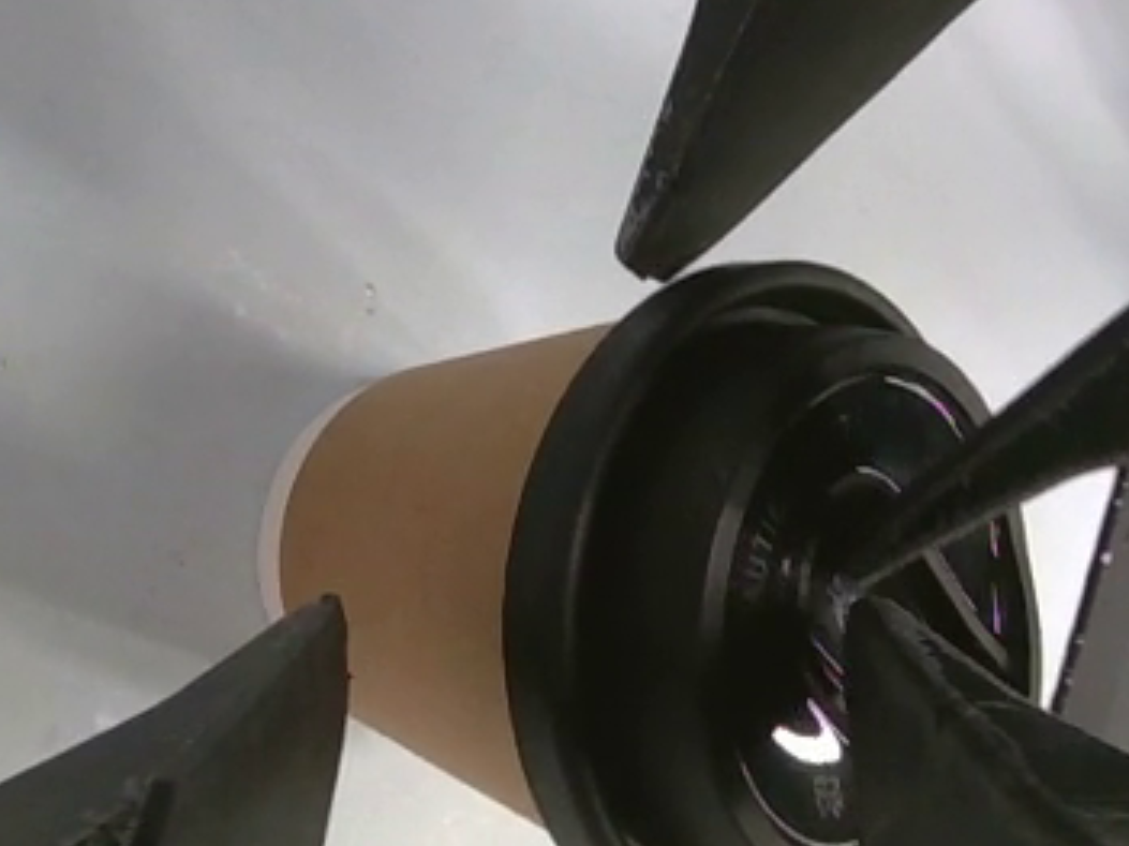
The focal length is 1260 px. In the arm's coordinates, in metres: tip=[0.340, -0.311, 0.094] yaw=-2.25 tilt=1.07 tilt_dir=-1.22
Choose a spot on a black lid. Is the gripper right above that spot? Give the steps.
Black lid: at (741, 429)
Where the gripper would land: (590, 638)
Gap right in the image ≈ 0.008 m
Gap up in the image ≈ 0.024 m
Image right, in the arm's axes = (cos(yaw), sin(yaw)) = (cos(-2.25), sin(-2.25)) = (-0.628, -0.778)
Image up, in the arm's axes = (-sin(yaw), cos(yaw)) = (0.778, -0.628)
Move = gap right × image right + gap up × image up = 0.008 × (-0.628, -0.778) + 0.024 × (0.778, -0.628) = (0.014, -0.021) m
Goal = tip + move = (0.340, -0.311) + (0.014, -0.021) = (0.354, -0.332) m
Length of the move = √(0.014² + (-0.021)²) = 0.025 m
Lined up (within 0.02 m)? 0.025 ≥ 0.02, so no
